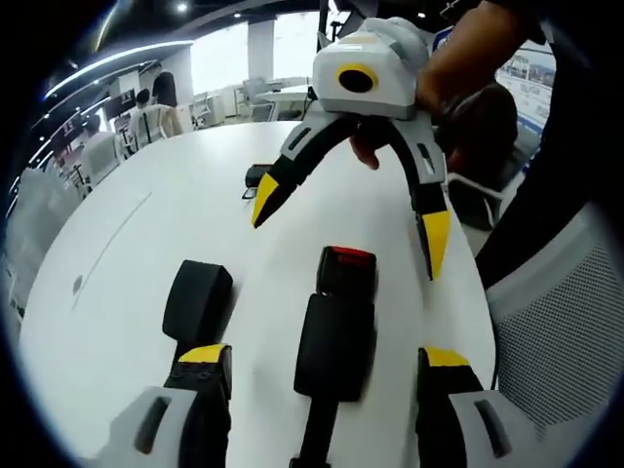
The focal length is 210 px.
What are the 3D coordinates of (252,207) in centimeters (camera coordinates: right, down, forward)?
(-9.2, -5.6, 25.9)

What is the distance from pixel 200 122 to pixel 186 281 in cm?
439.3

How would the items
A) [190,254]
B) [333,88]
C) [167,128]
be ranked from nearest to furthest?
[333,88]
[190,254]
[167,128]

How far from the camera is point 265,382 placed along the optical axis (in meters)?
0.13

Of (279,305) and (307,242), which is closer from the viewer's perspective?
(279,305)

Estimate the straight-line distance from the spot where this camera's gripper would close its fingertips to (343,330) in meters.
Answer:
0.02

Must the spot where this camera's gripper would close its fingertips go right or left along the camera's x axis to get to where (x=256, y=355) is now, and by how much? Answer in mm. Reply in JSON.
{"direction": "left", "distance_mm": 54}

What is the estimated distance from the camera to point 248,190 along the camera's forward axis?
283 millimetres

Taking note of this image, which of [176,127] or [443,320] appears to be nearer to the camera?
[443,320]

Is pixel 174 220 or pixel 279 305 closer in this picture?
pixel 279 305

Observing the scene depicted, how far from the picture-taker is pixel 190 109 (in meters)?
2.47

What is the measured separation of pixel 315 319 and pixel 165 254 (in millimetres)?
203

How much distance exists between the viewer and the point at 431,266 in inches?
5.30

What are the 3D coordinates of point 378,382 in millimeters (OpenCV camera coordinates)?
(44, 102, 130)

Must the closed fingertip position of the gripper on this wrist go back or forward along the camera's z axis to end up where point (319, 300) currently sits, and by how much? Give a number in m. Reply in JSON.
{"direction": "forward", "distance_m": 0.028}

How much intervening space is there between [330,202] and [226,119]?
4.69 meters

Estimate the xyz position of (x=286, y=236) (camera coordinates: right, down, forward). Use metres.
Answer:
(-0.039, -0.014, 0.225)

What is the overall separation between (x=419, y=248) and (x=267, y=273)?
0.17 metres

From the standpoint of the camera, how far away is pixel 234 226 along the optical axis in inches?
9.23

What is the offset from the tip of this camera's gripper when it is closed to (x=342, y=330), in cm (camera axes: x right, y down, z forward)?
(1.1, -0.5, 1.4)

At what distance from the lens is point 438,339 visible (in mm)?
151

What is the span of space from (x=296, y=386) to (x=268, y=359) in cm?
3.6

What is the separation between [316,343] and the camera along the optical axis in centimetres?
12.5

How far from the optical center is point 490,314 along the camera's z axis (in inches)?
6.83

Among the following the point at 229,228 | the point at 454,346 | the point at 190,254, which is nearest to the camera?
the point at 454,346

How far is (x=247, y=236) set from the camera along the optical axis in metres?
0.22

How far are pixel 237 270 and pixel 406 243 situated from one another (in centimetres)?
18.7
